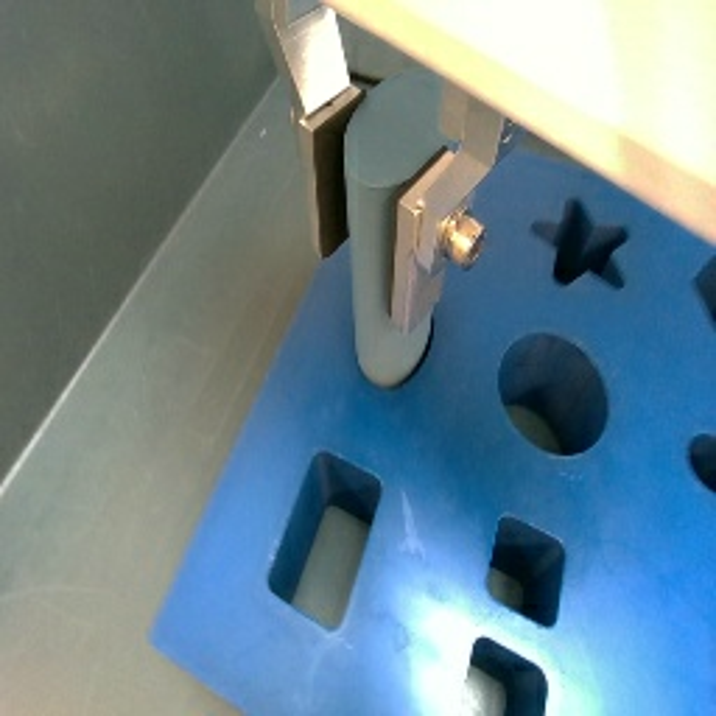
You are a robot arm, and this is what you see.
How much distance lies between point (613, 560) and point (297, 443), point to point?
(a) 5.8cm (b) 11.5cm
b
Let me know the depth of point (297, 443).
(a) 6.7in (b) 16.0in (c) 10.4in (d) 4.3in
a
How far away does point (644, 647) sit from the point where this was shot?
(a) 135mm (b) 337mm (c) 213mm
a
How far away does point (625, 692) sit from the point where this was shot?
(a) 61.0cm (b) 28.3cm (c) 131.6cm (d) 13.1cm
d
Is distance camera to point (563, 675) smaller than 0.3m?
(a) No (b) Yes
b
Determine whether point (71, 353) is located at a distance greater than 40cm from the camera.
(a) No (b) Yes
a
